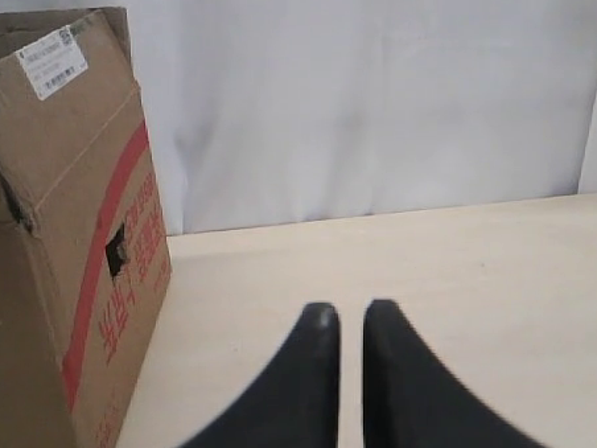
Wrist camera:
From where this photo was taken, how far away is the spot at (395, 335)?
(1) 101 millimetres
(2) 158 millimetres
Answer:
(1)
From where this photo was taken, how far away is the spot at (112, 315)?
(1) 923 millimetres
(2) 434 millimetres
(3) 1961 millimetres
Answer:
(2)
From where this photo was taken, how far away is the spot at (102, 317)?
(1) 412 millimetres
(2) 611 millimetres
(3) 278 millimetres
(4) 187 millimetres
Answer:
(1)
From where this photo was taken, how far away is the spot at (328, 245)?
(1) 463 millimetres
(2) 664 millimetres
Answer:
(2)
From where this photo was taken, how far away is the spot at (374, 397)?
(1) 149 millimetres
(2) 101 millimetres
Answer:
(2)
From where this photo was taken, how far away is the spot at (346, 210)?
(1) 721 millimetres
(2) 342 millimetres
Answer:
(1)
